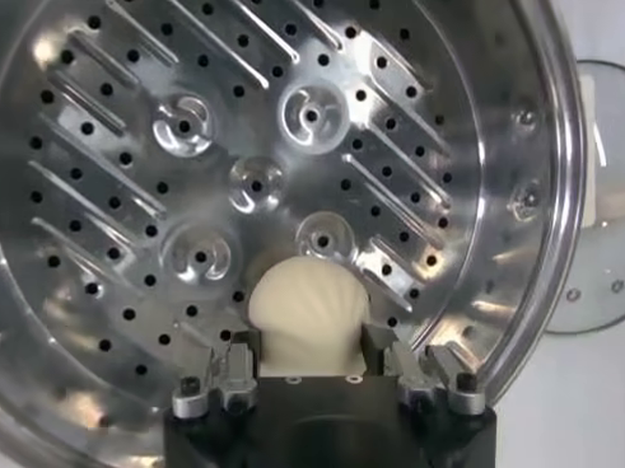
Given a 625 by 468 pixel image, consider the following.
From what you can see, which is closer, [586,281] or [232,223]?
[232,223]

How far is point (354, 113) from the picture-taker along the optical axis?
24.8 cm

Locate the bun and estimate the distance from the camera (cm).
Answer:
[308,309], 22.6 cm

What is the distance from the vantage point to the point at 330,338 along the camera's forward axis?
0.22m

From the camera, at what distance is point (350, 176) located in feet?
0.81

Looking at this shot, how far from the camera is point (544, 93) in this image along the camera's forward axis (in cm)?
20.6

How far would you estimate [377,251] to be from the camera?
25.4 centimetres

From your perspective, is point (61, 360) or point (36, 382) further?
point (61, 360)

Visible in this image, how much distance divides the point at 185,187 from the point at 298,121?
0.244 feet

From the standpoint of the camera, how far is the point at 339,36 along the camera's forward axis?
0.24m

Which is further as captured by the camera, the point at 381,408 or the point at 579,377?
the point at 579,377

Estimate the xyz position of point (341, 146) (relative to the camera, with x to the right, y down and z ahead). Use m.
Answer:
(0.017, -0.051, 0.247)

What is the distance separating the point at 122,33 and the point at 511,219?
0.761 feet

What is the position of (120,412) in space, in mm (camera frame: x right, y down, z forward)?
(-108, 101, 228)

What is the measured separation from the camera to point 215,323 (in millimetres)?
243

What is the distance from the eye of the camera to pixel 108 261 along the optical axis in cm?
22.9

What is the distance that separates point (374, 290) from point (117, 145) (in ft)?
0.55

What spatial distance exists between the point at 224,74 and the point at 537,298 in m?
0.20
